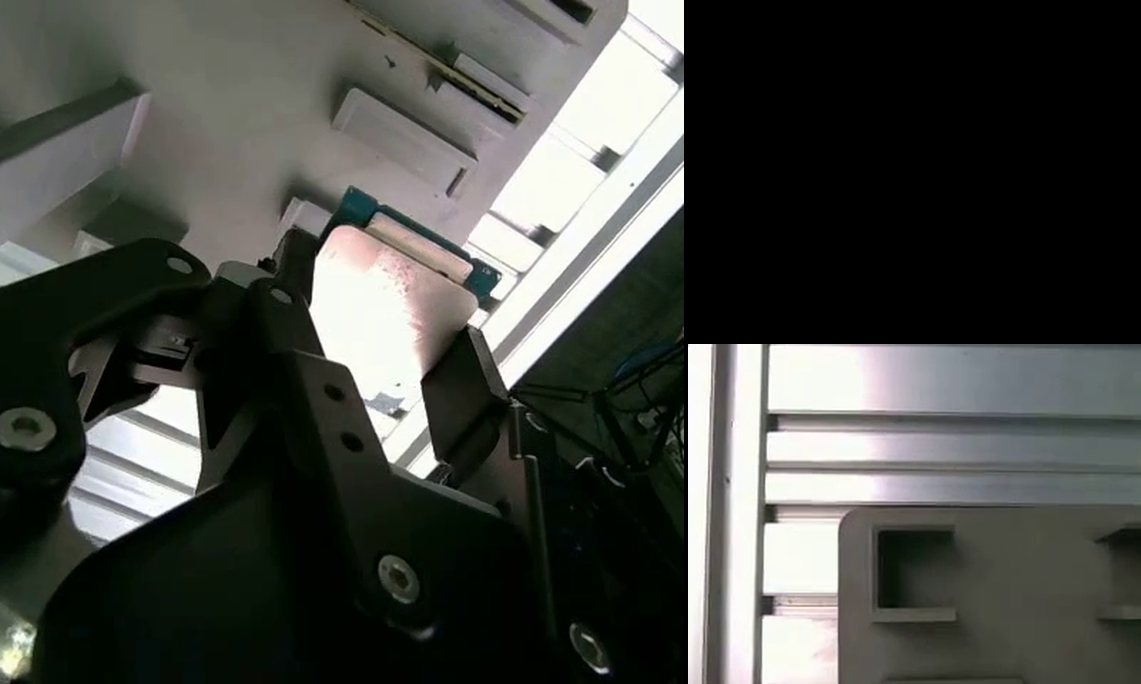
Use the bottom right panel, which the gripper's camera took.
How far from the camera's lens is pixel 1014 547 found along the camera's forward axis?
25.9 centimetres

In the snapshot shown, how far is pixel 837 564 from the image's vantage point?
0.866 ft

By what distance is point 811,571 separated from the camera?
0.869ft

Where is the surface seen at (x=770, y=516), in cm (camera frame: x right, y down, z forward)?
(-6.3, 0.1, 27.1)

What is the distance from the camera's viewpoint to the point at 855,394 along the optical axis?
0.906 feet

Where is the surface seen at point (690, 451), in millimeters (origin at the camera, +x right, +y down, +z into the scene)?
(-97, -27, 272)

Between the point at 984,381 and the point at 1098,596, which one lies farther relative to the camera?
the point at 984,381

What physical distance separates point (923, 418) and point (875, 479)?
3.4 centimetres

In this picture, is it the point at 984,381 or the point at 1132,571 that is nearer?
the point at 1132,571

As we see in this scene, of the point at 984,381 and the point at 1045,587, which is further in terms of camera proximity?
the point at 984,381

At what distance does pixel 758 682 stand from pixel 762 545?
0.059 m

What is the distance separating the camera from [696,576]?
26.3 centimetres

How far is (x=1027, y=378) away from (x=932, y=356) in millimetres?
43

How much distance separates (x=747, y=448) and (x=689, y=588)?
2.59 inches

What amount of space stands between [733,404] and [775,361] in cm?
2.6

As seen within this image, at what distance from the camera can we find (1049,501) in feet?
0.877

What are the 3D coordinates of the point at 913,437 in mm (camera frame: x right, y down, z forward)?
(0, -33, 274)

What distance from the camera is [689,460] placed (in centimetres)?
27.1

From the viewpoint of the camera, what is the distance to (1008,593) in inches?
10.07

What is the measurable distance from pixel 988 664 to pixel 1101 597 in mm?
55

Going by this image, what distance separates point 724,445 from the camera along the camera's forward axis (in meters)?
0.275
